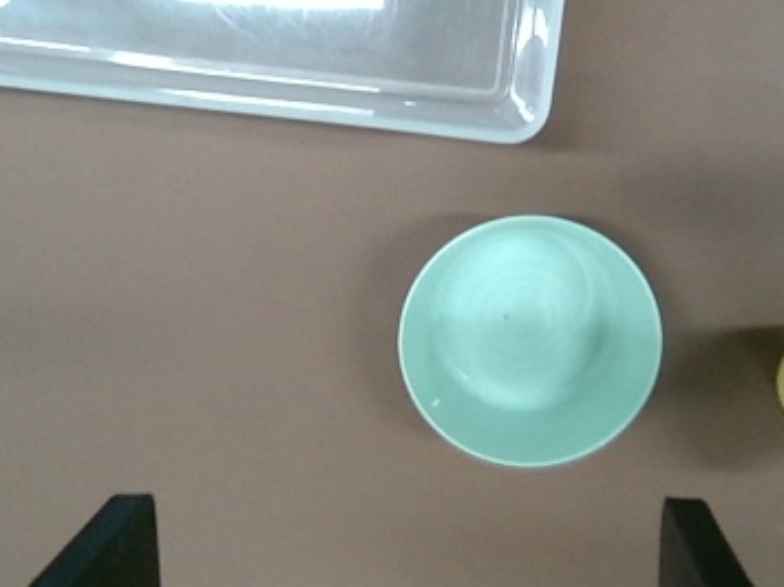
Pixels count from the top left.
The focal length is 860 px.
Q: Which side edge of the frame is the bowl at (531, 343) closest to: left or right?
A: Right
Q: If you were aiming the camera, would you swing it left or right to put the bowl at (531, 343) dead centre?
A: Right
